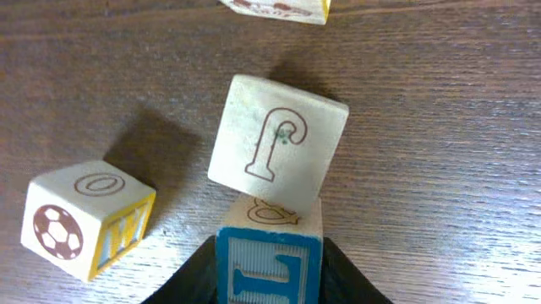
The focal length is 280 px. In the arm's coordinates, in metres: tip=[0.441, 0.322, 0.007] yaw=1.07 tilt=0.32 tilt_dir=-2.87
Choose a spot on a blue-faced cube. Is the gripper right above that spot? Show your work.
Blue-faced cube: pixel (269, 241)
Where the gripper would land: (267, 251)
Error right in the picture: about 0.006 m
Error up in the picture: about 0.017 m
Picture right, in the arm's axes = (cos(yaw), sin(yaw)) = (cos(1.07), sin(1.07)) = (0.480, 0.877)
Picture up, in the arm's axes = (-sin(yaw), cos(yaw)) = (-0.877, 0.480)
Move = error right * picture right + error up * picture up = 0.006 * (0.480, 0.877) + 0.017 * (-0.877, 0.480) = (-0.012, 0.013) m
New position = tip + move = (0.441, 0.322) + (-0.012, 0.013) = (0.429, 0.335) m
Distance to move = sqrt((-0.012)^2 + 0.013^2) = 0.018 m
Lined up (within 0.02 m)? 0.018 < 0.02, so yes
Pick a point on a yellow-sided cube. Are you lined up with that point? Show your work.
Yellow-sided cube: pixel (89, 203)
Where the gripper would land: (267, 251)
Error right in the picture: about -0.059 m
Error up in the picture: about 0.017 m
Picture right, in the arm's axes = (cos(yaw), sin(yaw)) = (cos(1.07), sin(1.07)) = (0.480, 0.877)
Picture up, in the arm's axes = (-sin(yaw), cos(yaw)) = (-0.877, 0.480)
Move = error right * picture right + error up * picture up = -0.059 * (0.480, 0.877) + 0.017 * (-0.877, 0.480) = (-0.043, -0.044) m
New position = tip + move = (0.441, 0.322) + (-0.043, -0.044) = (0.398, 0.278) m
Distance to move = sqrt((-0.043)^2 + (-0.044)^2) = 0.062 m
Lined up (within 0.02 m)? 0.062 >= 0.02, so no
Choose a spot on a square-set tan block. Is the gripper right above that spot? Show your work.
Square-set tan block: pixel (282, 122)
Where the gripper would land: (267, 251)
Error right in the picture: about 0.008 m
Error up in the picture: about 0.046 m
Picture right, in the arm's axes = (cos(yaw), sin(yaw)) = (cos(1.07), sin(1.07)) = (0.480, 0.877)
Picture up, in the arm's axes = (-sin(yaw), cos(yaw)) = (-0.877, 0.480)
Move = error right * picture right + error up * picture up = 0.008 * (0.480, 0.877) + 0.046 * (-0.877, 0.480) = (-0.037, 0.029) m
New position = tip + move = (0.441, 0.322) + (-0.037, 0.029) = (0.404, 0.351) m
Distance to move = sqrt((-0.037)^2 + 0.029^2) = 0.047 m
Lined up (within 0.02 m)? 0.047 >= 0.02, so no
